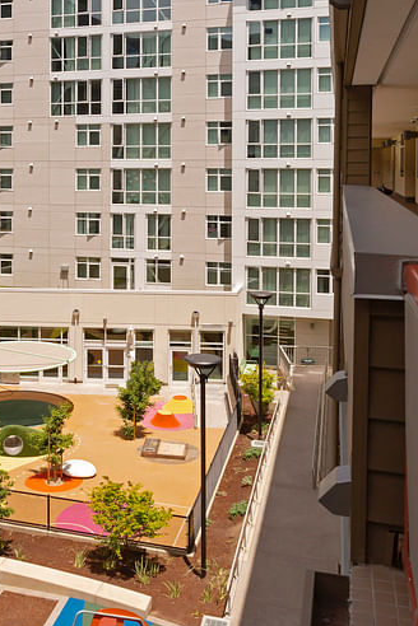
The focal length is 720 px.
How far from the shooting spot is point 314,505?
69.8ft

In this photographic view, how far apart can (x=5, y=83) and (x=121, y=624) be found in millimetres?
37380

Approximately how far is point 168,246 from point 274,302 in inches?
277

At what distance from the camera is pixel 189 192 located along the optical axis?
41.7 m

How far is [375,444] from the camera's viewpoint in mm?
5641

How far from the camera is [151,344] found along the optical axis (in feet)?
127

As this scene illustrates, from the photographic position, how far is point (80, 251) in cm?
4280

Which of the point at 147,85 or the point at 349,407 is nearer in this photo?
the point at 349,407

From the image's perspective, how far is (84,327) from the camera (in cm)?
3873

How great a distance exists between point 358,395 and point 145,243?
37.3 metres

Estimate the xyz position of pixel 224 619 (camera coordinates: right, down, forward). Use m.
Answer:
(0.35, 6.48, 14.72)

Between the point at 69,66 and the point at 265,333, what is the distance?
19.3 metres

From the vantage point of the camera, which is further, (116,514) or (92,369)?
(92,369)

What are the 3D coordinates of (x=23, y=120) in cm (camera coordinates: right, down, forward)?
(-1106, -1139, 4325)

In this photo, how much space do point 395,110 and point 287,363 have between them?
18.8m

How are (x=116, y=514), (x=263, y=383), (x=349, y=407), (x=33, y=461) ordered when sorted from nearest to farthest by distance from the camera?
(x=349, y=407)
(x=116, y=514)
(x=33, y=461)
(x=263, y=383)

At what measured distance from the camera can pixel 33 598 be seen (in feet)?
49.1

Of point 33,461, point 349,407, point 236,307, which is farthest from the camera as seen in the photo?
point 236,307

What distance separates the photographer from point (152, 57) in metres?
42.3

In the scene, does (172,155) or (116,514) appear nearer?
(116,514)

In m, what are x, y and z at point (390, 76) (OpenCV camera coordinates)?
(3.19, -4.16, 13.74)

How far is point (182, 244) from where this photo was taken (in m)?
41.8

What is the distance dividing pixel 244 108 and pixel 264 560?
28.0m
